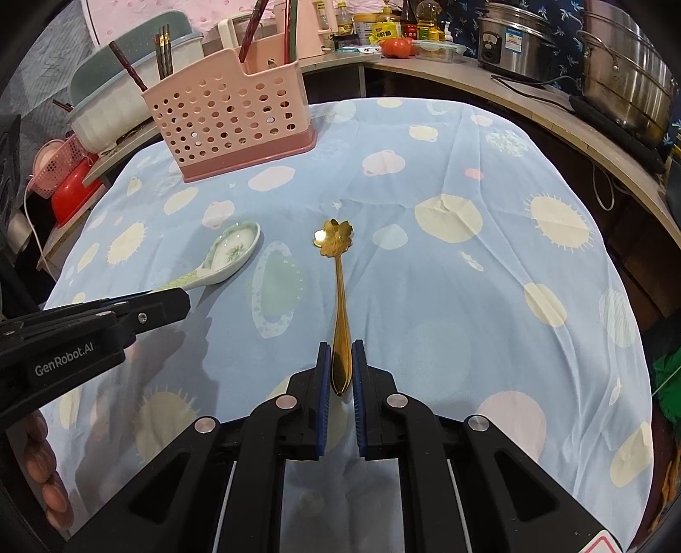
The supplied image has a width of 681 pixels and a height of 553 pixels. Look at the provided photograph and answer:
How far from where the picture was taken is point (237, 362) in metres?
0.142

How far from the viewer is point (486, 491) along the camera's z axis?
0.041 meters

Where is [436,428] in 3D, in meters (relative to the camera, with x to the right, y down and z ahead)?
(0.026, 0.040, 0.063)

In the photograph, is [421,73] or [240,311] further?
[421,73]

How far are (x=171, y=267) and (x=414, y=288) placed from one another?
0.198 meters

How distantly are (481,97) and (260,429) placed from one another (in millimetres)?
599

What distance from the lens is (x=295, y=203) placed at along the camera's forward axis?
0.214 metres

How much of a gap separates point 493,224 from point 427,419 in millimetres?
157

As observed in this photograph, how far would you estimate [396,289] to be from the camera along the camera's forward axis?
5.93 inches

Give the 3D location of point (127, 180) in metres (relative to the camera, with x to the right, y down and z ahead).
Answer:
(-0.394, -0.195, 0.333)

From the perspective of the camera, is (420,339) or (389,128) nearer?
(420,339)

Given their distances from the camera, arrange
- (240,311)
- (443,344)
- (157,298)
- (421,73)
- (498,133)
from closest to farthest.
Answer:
1. (157,298)
2. (443,344)
3. (240,311)
4. (498,133)
5. (421,73)

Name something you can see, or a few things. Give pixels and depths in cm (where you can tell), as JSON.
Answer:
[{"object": "pink basket", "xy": [229, 123], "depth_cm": 22.9}, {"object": "red tomato", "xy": [398, 46]}, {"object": "white spoon", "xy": [225, 255], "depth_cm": 18.4}, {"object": "gold spoon", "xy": [338, 272], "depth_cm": 16.5}]

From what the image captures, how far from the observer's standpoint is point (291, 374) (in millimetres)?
135

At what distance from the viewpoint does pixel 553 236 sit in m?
0.156

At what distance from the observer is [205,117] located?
217mm

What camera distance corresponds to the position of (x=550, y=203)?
17.4 cm

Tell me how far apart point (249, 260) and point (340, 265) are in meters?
0.069
